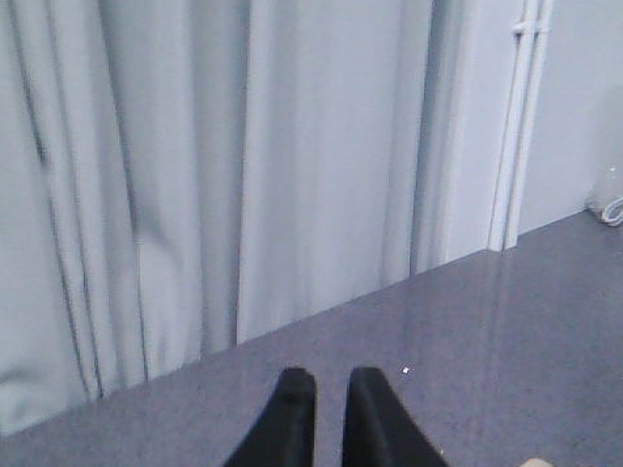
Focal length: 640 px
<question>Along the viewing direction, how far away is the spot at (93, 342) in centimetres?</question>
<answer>61.4 centimetres</answer>
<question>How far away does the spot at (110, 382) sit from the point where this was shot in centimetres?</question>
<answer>63.9 centimetres</answer>
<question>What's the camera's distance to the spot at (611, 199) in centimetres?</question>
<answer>120.9 centimetres</answer>
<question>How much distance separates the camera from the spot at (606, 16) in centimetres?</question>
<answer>112.4 centimetres</answer>
